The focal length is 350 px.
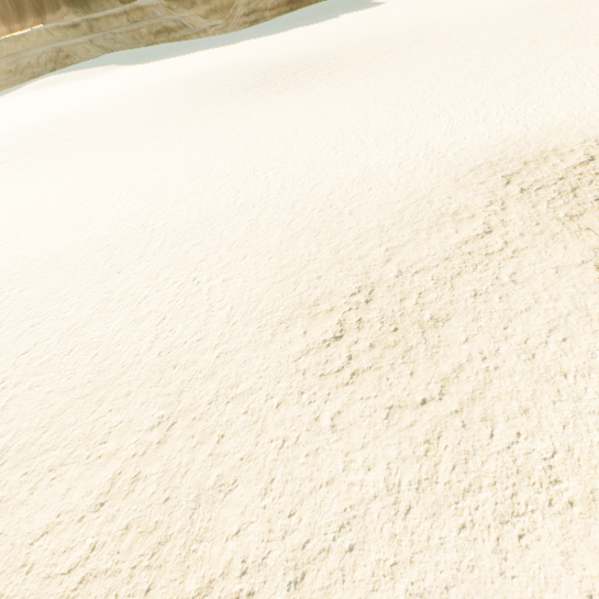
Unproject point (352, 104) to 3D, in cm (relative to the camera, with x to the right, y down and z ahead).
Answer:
(220, -822, 1503)

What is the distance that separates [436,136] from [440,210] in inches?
175

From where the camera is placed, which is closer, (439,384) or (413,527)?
(413,527)

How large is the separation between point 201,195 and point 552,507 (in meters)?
10.3

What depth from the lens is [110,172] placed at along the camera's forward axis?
14.1 meters

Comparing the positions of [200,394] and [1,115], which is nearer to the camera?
[200,394]

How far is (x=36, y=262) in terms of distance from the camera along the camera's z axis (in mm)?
9096

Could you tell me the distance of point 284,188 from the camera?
32.2 ft

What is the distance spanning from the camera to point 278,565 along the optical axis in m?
3.31

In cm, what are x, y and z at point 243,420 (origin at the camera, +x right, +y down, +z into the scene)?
(-74, 157, 454)

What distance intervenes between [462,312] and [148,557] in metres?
4.97

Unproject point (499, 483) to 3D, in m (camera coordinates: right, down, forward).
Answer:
(1.98, 1.82, 3.55)

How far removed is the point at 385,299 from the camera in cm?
579

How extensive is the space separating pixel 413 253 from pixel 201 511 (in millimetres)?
5290

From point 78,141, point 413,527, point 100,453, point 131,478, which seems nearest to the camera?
point 413,527

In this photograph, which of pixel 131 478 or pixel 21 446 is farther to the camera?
pixel 21 446

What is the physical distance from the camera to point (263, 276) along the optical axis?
270 inches

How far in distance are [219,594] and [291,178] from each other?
9.42 meters

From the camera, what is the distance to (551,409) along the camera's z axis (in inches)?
158

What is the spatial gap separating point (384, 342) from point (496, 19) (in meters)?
30.2

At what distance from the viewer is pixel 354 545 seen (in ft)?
11.0

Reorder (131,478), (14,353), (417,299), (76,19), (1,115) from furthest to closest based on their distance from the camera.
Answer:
(76,19), (1,115), (14,353), (417,299), (131,478)

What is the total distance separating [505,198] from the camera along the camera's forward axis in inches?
294
